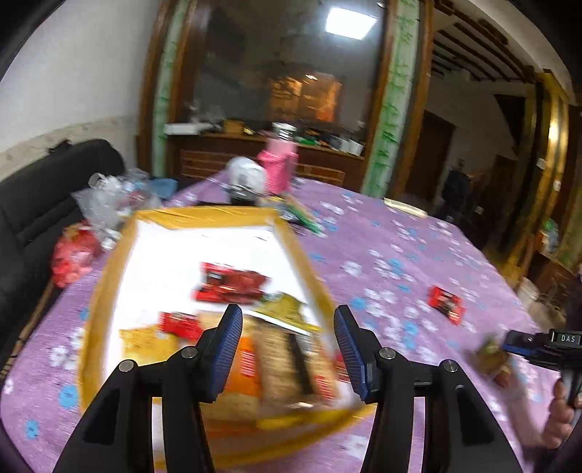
Query: What's the distance from my viewpoint to pixel (x=268, y=382)? Reply in plain English.
Result: 5.5 inches, roughly.
Query: Depth to pixel (x=262, y=298), please. Reply in plain English.
Result: Its depth is about 8.7 inches.
Query: Give me the depth of pixel (x=251, y=144). Reply in plain English.
Result: Maybe 45.5 inches.
Query: From the camera, how far is pixel (x=388, y=136)? Reply in plain English.
Result: The camera is 47.0 inches from pixel (x=388, y=136).
Query: I'd like to know the distance between pixel (x=142, y=353) and pixel (x=268, y=382). Reply in plain English.
Result: About 3.9 inches, straight-line.
Query: What's the range from the camera to pixel (x=142, y=353)? Reply in plain English.
Result: Close to 5.2 inches.
Query: Work out how far pixel (x=254, y=275) is from the camera's viewpoint. Reply in plain English.
Result: Maybe 9.5 inches.
Query: What's the 3D distance pixel (x=262, y=298) to pixel (x=312, y=221)? Reply in plain English.
Result: Close to 9.9 inches.
